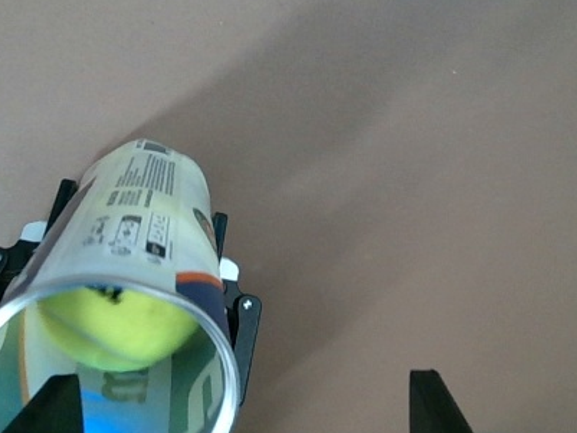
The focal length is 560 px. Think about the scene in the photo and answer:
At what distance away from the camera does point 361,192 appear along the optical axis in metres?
0.366

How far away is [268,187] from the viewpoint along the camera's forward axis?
0.354 meters

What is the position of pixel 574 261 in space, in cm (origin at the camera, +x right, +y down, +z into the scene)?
(21.2, 3.3, 41.4)

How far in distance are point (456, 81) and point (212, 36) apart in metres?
0.158

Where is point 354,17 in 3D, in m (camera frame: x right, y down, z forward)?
(0.040, -0.120, 0.329)

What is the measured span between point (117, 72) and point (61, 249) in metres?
0.171

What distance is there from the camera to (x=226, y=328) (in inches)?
6.73

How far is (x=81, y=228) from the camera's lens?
18.6cm

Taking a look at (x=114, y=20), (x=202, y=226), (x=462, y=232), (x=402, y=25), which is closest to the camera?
(x=202, y=226)

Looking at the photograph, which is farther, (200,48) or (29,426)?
(200,48)

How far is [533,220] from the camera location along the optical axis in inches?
15.61

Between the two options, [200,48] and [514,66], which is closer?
[200,48]

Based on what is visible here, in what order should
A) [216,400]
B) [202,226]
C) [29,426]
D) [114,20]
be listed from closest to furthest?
[29,426] → [216,400] → [202,226] → [114,20]

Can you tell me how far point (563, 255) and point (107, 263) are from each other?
35.5cm

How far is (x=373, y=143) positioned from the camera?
35.7 cm

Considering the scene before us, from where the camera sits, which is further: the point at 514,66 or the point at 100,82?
the point at 514,66

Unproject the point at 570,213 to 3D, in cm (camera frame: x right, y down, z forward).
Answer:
(20.2, -0.2, 40.0)

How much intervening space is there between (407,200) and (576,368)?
0.208 meters

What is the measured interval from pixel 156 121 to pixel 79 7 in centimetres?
7.5

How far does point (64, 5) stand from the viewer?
299 mm

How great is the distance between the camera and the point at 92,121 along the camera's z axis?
1.055 feet

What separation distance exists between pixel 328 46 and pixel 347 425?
0.899ft

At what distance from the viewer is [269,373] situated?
397 mm
